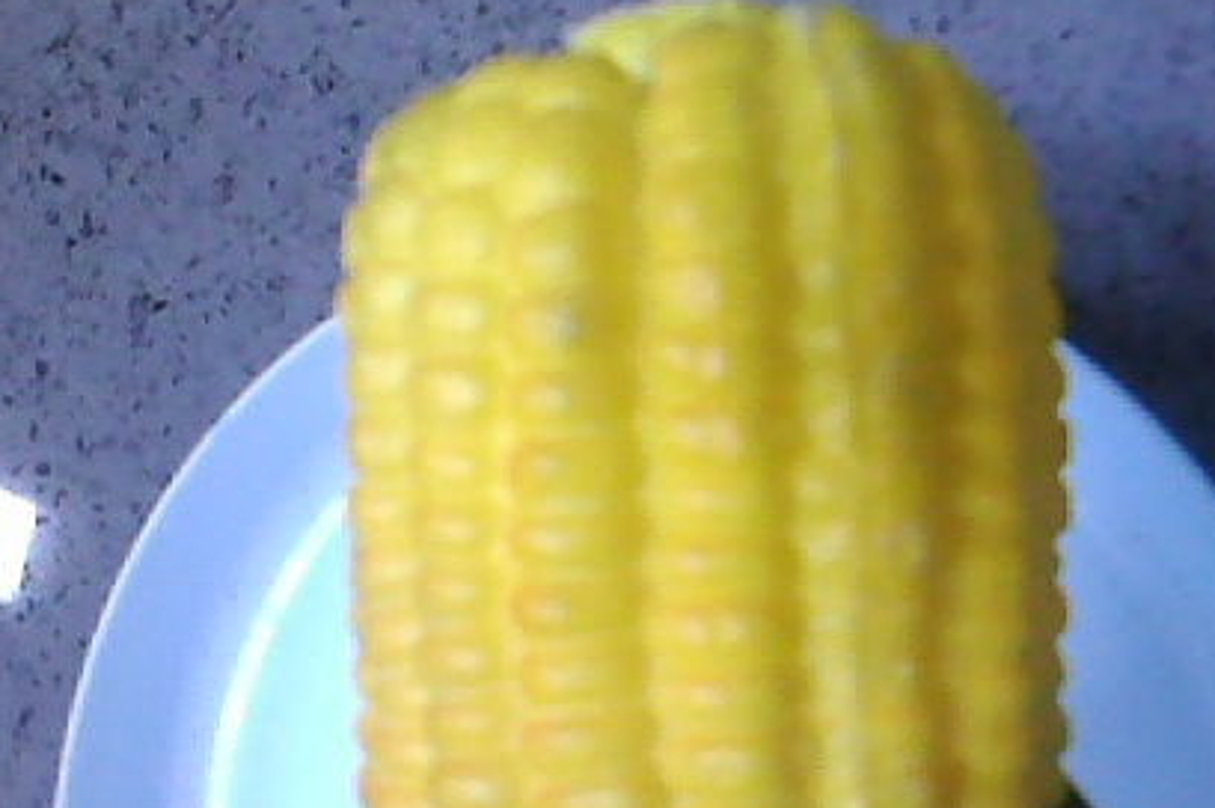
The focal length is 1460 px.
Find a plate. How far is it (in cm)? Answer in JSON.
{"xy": [209, 767], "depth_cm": 23.2}
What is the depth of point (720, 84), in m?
0.08
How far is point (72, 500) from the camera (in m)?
0.25
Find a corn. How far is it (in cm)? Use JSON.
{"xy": [696, 301], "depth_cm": 7.9}
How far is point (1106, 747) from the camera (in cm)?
19.0
